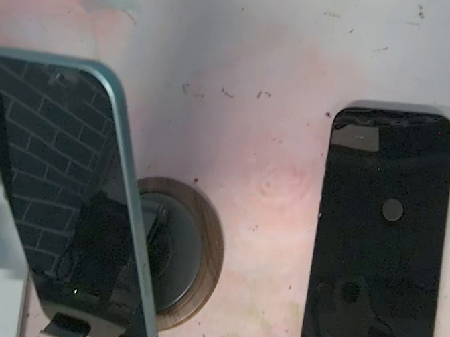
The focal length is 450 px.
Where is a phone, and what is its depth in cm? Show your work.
Pixel: (388, 169)
Edges: (315, 238), (442, 252)
Size in pixels = √((442 - 315)² + (252 - 238)²) = 128 px
Actual size ≈ 7.1 cm
Distance from the camera = focal length × actual size / size in pixels = 450 × 7.1 / 128 = 25.0 cm
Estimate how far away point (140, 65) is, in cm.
33.0
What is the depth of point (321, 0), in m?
0.309
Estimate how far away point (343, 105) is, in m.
0.292
